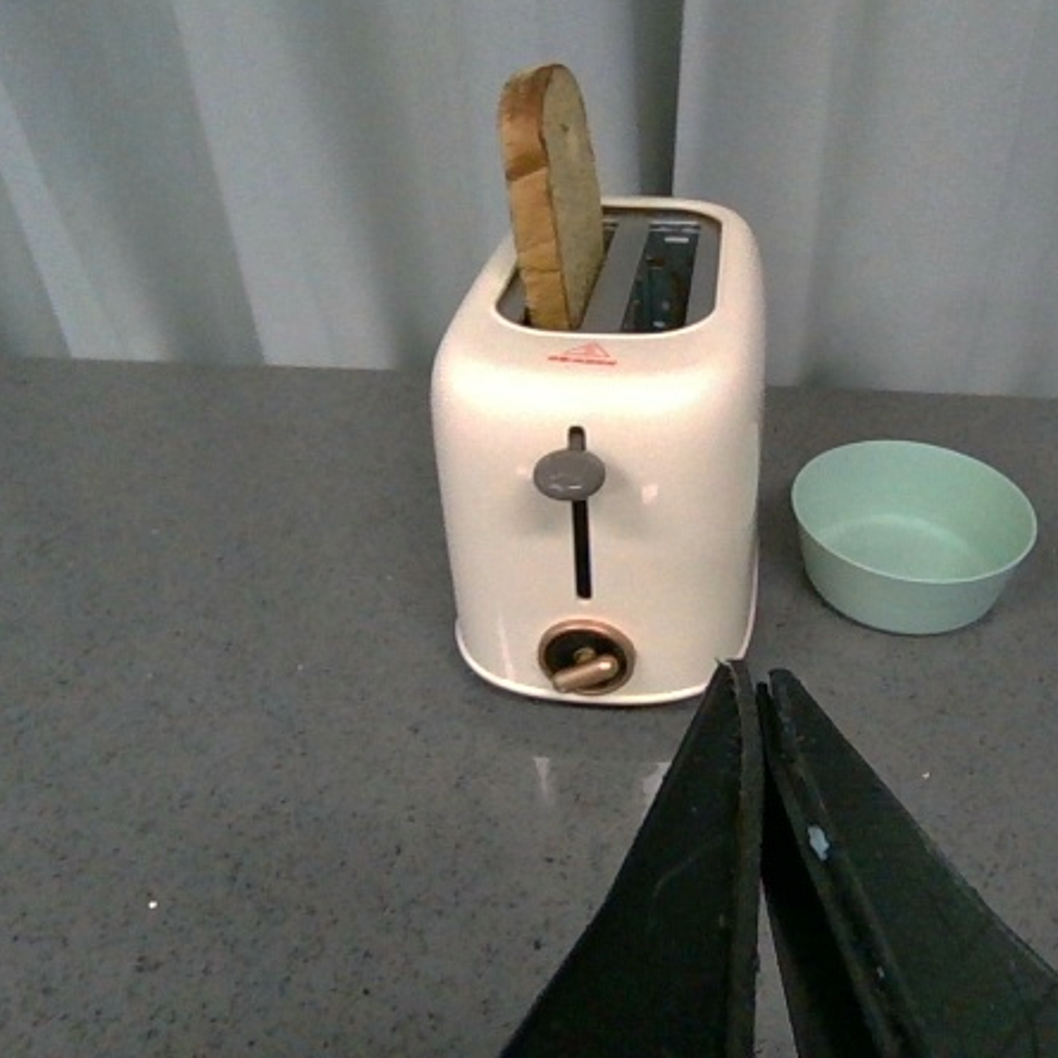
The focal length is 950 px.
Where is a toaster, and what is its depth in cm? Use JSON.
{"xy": [596, 449], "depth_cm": 32.7}
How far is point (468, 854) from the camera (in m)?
0.356
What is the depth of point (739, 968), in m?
0.060
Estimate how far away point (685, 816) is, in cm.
7.4
